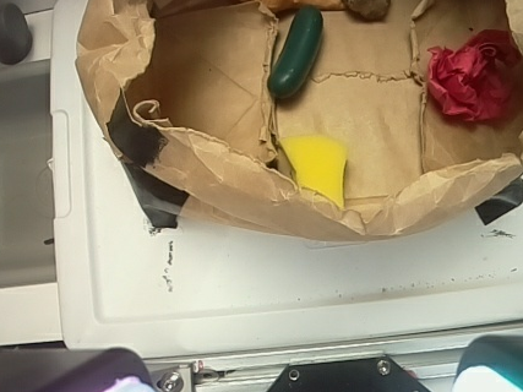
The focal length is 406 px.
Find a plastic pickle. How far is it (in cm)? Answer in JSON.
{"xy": [294, 52], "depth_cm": 27.2}
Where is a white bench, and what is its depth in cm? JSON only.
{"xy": [322, 279], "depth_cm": 28.3}
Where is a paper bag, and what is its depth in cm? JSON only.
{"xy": [226, 178], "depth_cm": 16.6}
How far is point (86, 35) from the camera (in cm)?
20.3
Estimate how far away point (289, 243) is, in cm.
28.7
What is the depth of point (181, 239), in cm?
29.0
